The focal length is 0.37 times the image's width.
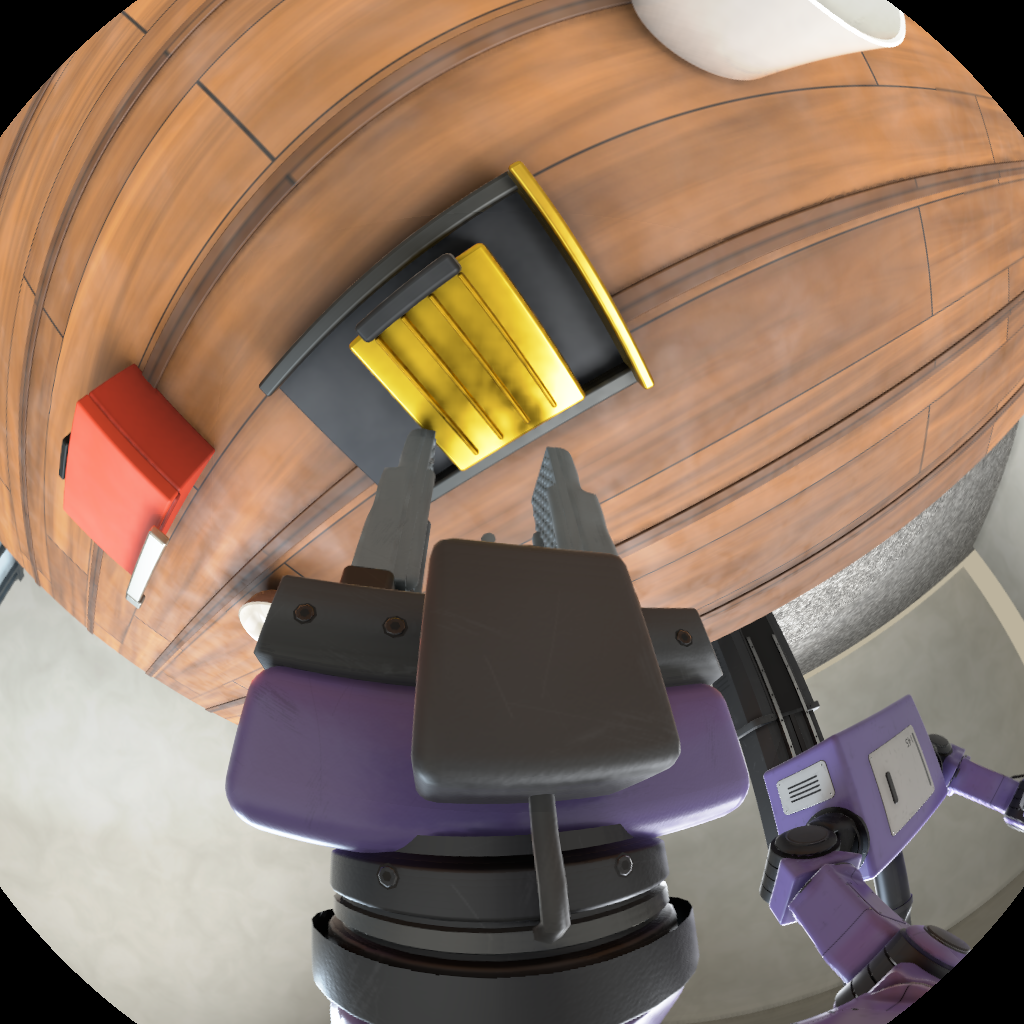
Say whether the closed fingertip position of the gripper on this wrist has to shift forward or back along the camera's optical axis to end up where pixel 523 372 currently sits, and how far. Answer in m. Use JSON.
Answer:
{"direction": "back", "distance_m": 0.026}

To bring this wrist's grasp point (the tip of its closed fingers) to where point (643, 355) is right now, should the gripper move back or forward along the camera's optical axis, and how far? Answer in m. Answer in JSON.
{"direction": "forward", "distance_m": 0.022}

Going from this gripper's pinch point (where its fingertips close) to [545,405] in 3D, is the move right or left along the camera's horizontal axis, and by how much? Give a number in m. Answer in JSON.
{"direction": "right", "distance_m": 0.023}

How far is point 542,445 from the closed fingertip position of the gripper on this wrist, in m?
0.064

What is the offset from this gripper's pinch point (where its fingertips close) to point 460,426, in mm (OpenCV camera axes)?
(-9, -14, -13)

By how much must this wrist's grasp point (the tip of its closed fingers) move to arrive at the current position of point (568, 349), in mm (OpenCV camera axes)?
(37, -56, 7)

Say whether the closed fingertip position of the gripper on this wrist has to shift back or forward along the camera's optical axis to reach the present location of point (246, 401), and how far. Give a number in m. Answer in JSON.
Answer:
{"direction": "forward", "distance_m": 0.022}

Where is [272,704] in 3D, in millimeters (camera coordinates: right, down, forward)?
(-38, 31, 47)

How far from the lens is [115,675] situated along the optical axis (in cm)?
149.7

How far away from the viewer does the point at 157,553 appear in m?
0.155

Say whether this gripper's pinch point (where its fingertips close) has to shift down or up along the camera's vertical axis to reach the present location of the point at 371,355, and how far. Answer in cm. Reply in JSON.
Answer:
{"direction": "up", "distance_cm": 3.7}

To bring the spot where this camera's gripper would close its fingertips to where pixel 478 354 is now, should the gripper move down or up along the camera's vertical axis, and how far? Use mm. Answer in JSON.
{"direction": "up", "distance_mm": 35}

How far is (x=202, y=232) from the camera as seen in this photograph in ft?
0.367

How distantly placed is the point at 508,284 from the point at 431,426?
0.200 feet

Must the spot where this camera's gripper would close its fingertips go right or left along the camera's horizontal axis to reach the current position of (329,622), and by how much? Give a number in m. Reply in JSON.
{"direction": "left", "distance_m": 0.023}

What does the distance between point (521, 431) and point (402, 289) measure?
7.0 centimetres

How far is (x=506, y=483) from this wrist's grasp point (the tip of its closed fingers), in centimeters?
7.1

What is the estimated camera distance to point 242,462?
0.204 metres

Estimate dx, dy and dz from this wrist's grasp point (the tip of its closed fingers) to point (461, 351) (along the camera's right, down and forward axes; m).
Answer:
(-0.007, -0.037, -0.032)

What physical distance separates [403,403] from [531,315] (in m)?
0.057
